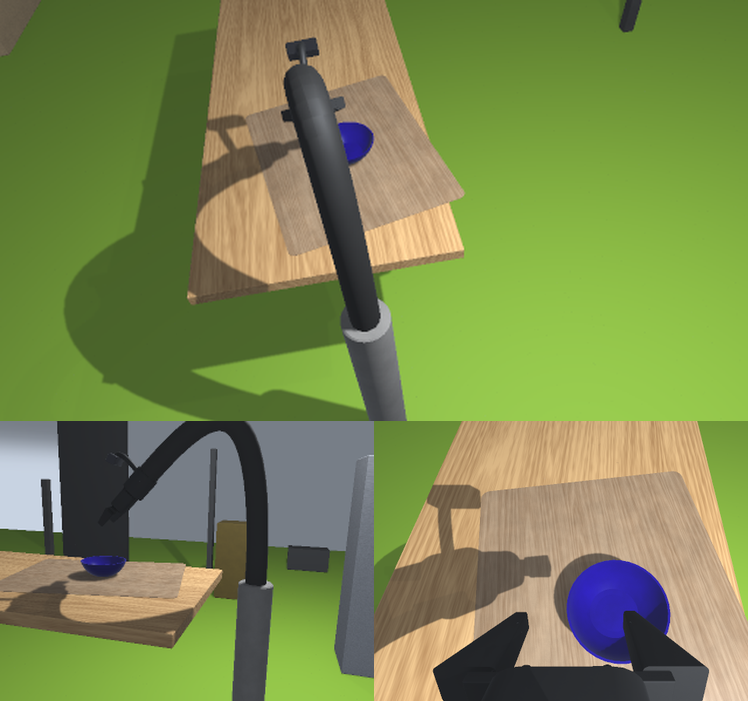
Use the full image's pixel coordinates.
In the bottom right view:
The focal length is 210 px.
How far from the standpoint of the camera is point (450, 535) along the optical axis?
382mm

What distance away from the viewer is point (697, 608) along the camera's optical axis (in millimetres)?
291

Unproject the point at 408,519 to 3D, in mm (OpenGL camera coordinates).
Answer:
(-774, 215, -1178)

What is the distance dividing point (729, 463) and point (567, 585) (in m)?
1.449

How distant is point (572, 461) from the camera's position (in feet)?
1.413

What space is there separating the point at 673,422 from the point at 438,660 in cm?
63.5

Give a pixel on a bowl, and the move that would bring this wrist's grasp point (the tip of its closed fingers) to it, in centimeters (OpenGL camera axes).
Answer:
[608,603], offset (6.0, -2.2, -15.5)

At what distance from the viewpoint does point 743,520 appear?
3.289ft

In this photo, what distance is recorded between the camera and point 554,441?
459 mm

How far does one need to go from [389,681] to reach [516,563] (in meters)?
0.219

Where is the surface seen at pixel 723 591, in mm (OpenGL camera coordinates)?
(249, -46, -297)

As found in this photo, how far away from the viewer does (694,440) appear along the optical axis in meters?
0.431

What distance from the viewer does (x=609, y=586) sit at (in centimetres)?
31.0

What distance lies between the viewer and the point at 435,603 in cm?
33.4

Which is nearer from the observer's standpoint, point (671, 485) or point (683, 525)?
point (683, 525)

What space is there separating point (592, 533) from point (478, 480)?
0.249 m
